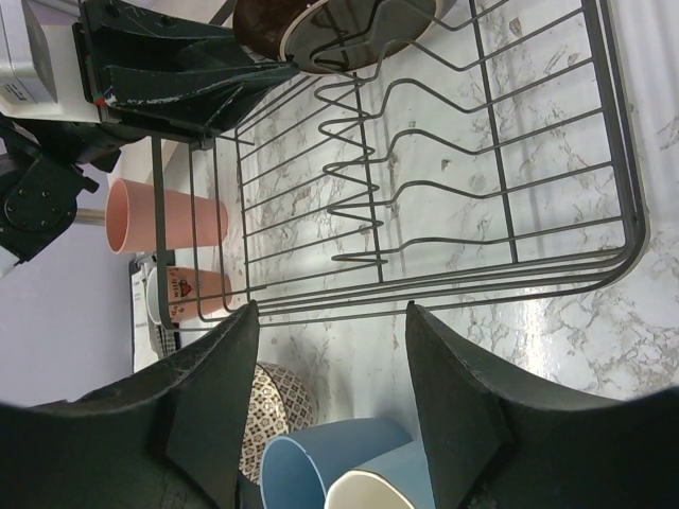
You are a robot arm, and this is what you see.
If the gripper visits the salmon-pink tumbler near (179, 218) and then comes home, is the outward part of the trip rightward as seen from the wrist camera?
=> no
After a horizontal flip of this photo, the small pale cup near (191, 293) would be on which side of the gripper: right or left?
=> right
